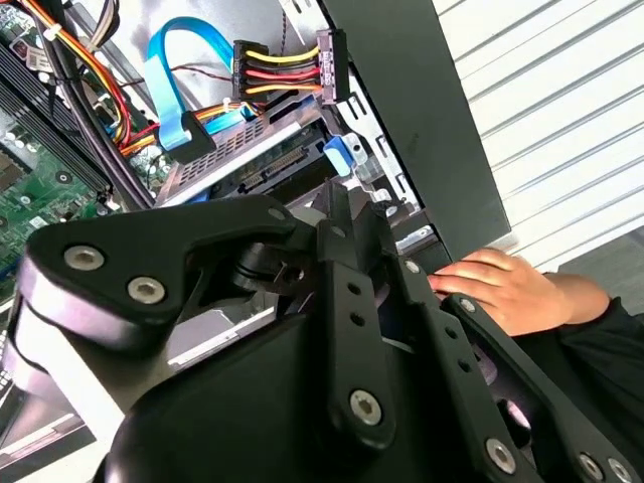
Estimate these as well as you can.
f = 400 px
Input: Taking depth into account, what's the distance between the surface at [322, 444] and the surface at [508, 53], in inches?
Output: 14.4 in
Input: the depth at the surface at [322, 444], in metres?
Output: 0.061 m
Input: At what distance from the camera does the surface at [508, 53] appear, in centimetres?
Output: 33.3 cm
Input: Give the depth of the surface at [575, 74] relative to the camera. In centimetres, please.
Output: 34.8 cm
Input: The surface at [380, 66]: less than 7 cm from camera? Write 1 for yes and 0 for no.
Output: 0
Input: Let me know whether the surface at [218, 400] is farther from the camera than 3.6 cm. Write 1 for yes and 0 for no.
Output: 1
